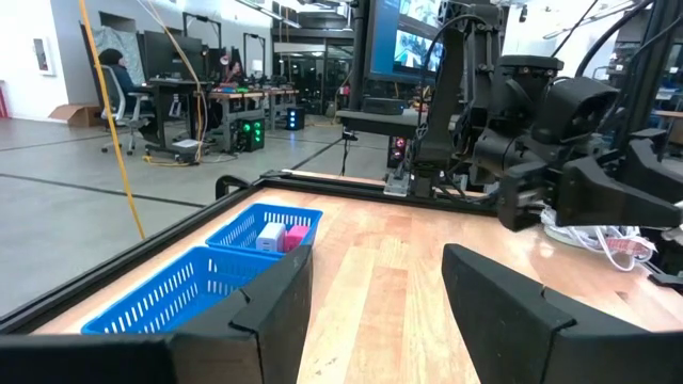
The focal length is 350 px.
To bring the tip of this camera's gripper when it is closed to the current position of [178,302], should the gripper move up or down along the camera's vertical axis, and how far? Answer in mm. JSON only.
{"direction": "down", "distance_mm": 99}

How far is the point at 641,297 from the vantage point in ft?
1.560

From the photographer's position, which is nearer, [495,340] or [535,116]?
[495,340]

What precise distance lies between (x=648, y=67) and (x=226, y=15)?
16.226 ft

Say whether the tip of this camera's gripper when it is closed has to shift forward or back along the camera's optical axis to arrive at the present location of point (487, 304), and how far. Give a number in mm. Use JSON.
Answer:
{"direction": "back", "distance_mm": 30}

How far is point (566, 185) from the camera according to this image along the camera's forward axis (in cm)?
28.9

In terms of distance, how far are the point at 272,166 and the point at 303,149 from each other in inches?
32.22

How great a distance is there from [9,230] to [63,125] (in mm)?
3655

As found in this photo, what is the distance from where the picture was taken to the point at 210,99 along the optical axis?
12.124 feet

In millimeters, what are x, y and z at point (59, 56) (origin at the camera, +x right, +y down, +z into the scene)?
(-3436, -1682, 4117)

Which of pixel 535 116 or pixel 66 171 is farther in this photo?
pixel 66 171

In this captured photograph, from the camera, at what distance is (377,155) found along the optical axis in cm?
385.8

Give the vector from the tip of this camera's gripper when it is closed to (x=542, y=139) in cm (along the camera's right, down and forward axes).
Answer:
(17.6, -7.2, 21.2)

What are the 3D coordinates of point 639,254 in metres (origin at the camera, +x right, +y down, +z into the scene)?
(0.462, 0.092, 0.534)

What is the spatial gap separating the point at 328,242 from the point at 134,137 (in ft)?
13.182

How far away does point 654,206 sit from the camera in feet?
0.826

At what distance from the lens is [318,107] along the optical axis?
5.185m

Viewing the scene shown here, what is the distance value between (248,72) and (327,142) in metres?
1.574

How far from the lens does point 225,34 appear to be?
4.577 metres

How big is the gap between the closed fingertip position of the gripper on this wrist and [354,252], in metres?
0.447

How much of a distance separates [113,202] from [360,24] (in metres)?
2.331

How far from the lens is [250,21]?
4.759m

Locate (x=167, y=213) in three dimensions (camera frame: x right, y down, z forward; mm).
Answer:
(-1184, 122, 2294)

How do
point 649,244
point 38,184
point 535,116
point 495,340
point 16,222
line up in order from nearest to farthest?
point 495,340, point 535,116, point 649,244, point 16,222, point 38,184

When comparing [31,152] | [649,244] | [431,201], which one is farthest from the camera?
[31,152]

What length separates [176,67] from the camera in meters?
3.487

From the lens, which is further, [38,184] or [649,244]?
[38,184]
